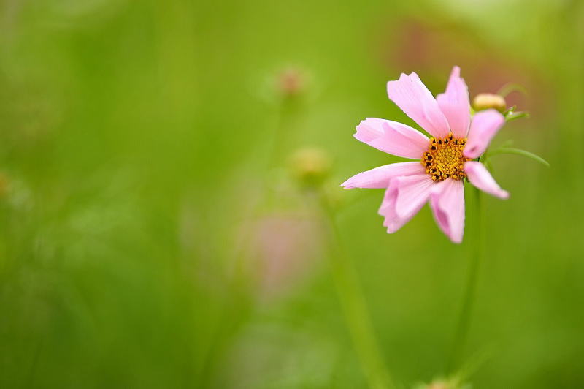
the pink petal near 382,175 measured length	28 mm
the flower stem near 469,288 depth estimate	288 mm
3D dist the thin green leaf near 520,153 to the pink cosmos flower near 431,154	33 mm
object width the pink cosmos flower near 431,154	57 mm
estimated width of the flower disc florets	16 mm
